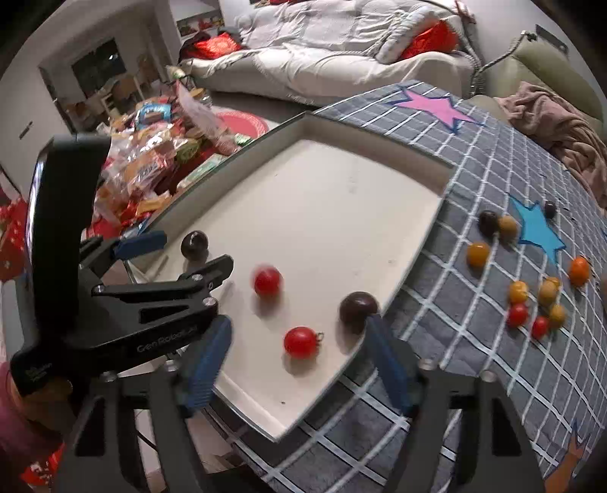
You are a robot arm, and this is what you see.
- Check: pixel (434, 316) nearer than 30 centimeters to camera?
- yes
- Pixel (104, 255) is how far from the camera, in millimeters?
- approx. 132 millimeters
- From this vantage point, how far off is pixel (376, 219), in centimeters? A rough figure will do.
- approx. 21 centimeters
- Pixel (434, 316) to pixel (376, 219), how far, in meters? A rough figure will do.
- approx. 0.10 meters
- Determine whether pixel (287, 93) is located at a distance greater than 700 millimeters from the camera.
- yes
